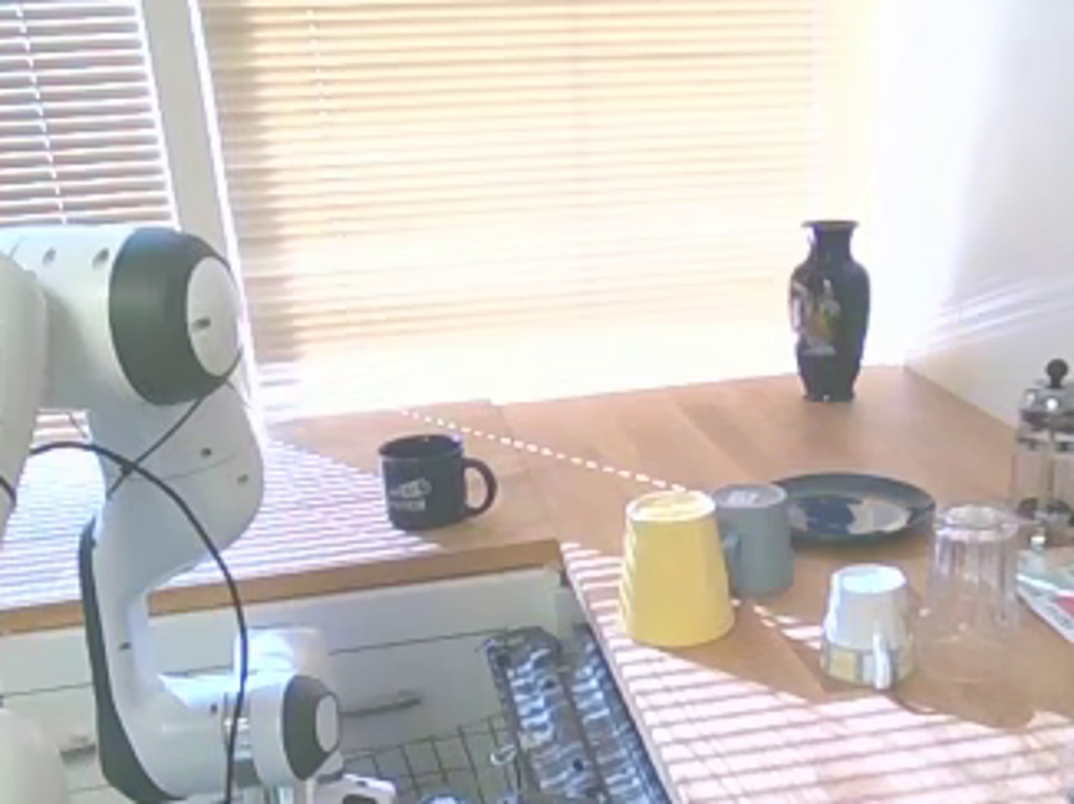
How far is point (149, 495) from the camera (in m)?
0.875
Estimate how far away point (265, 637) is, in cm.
109.2
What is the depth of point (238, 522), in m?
0.908
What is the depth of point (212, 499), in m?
0.884
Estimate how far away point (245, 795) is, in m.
1.114
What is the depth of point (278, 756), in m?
1.012
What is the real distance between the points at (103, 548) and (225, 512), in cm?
9.8
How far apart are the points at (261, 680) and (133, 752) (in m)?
0.111
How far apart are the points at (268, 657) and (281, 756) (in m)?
0.095
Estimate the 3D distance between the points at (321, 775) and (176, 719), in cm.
15.4
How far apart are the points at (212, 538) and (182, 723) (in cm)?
18.2
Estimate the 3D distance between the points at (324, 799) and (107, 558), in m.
0.302
